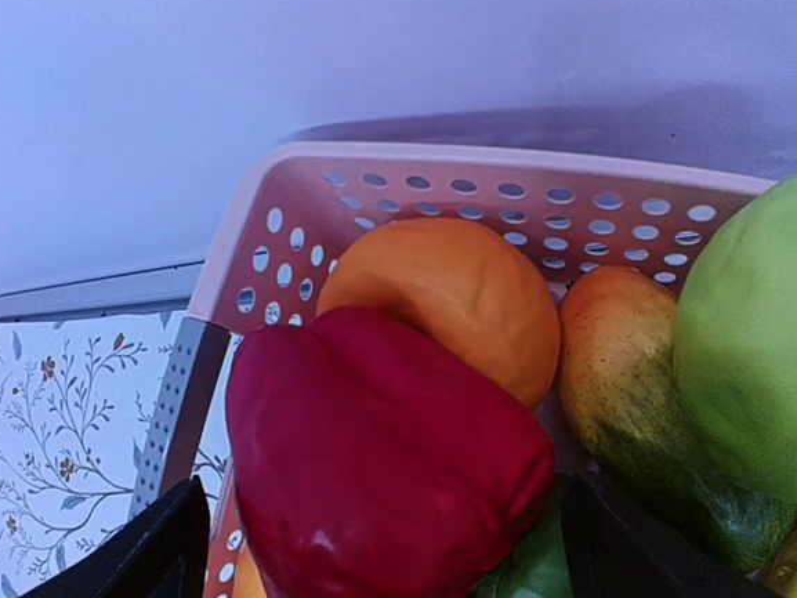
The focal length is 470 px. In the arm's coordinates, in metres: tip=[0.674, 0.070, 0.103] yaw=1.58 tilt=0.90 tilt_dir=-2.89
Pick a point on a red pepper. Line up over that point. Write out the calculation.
Red pepper: pixel (394, 473)
Where the gripper would land: (385, 505)
Offset right in the image ~ 0.009 m
Offset up in the image ~ 0.008 m
Image right, in the arm's axes = (cos(yaw), sin(yaw)) = (cos(1.58), sin(1.58)) = (-0.009, 1.000)
Image up, in the arm's axes = (-sin(yaw), cos(yaw)) = (-1.000, -0.009)
Move = offset right * image right + offset up * image up = 0.009 * (-0.009, 1.000) + 0.008 * (-1.000, -0.009) = (-0.008, 0.009) m
New position = tip + move = (0.674, 0.070) + (-0.008, 0.009) = (0.666, 0.079) m
Length of the move = sqrt((-0.008)**2 + 0.009**2) = 0.012 m
Lined up to begin with (within 0.02 m)? 0.012 < 0.02, so yes
